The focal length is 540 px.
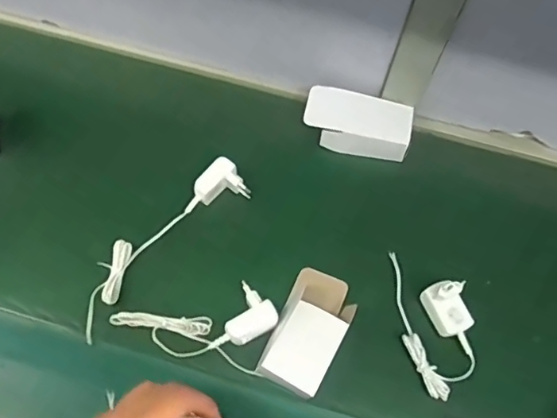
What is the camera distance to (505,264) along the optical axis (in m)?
0.697

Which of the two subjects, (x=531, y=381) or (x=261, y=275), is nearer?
(x=531, y=381)

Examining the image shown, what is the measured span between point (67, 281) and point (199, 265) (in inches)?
7.47

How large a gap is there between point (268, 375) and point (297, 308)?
80 mm

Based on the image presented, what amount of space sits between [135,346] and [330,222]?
1.133 ft

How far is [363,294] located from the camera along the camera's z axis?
2.559ft

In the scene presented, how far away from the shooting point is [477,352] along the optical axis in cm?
65.8

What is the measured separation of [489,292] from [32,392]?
0.554 metres

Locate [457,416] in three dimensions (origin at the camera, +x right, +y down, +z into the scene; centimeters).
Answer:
(21.0, 24.3, 63.9)

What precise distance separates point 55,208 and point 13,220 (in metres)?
0.056

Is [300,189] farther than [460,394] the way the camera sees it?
Yes

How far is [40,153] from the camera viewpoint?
0.760 m

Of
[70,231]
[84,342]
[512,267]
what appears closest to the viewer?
[84,342]

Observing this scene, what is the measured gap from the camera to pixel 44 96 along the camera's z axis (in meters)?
0.756

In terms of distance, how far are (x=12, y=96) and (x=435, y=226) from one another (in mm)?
617

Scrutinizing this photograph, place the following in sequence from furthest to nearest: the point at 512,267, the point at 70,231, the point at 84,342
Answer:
the point at 70,231 > the point at 512,267 > the point at 84,342

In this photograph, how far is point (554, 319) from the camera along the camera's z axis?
645 mm

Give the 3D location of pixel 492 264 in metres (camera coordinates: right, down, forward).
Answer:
(0.277, 0.071, 0.703)

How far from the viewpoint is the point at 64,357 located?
0.607 m

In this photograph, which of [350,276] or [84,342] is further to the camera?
[350,276]

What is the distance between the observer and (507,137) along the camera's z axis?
2.509ft

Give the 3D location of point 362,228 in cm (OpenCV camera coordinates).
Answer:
(12.4, 2.9, 80.2)

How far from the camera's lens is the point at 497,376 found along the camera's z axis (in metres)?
0.637
